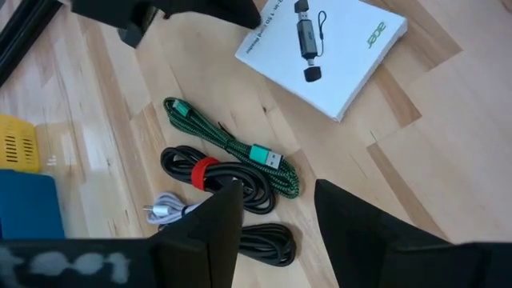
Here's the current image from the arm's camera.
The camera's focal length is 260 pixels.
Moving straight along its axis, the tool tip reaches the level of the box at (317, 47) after 5.1 inches.
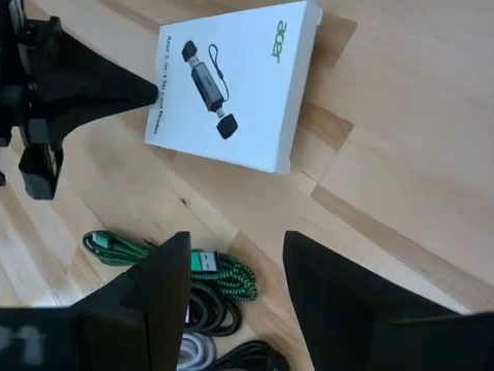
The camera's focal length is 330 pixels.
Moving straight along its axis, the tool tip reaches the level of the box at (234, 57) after 4.3 inches.
